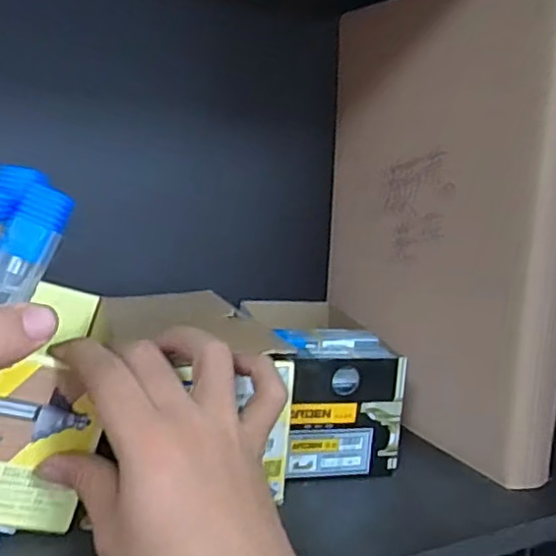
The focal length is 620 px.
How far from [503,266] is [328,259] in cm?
24.2

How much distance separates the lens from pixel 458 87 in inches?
19.05

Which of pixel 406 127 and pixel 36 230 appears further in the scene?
pixel 406 127

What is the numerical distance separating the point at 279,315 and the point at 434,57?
270mm

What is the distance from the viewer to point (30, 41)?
0.682m

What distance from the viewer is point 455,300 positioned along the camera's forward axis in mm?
497

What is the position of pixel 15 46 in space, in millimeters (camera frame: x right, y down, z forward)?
(-286, -252, 679)

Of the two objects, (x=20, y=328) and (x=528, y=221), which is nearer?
(x=20, y=328)

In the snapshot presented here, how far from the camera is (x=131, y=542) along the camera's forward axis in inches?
11.78

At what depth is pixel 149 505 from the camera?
0.294 metres

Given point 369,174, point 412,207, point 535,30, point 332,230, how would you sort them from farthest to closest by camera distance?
1. point 332,230
2. point 369,174
3. point 412,207
4. point 535,30

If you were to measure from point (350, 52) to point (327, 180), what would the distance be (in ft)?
0.432

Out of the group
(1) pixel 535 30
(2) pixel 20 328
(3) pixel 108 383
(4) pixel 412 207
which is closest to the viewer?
(2) pixel 20 328

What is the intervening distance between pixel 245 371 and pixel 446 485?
20.4 cm

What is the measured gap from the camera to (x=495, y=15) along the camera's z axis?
1.467 feet

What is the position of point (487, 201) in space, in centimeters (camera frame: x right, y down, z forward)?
(15.9, -5.8, 46.2)

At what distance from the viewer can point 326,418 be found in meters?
0.451

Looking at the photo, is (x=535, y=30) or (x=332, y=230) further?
(x=332, y=230)

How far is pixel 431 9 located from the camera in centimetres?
50.0

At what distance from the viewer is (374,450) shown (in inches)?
18.35

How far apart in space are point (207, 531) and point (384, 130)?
0.398m

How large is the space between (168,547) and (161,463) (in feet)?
0.122

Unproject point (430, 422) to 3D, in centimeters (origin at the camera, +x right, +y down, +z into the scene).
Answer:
(13.0, 12.3, 52.8)
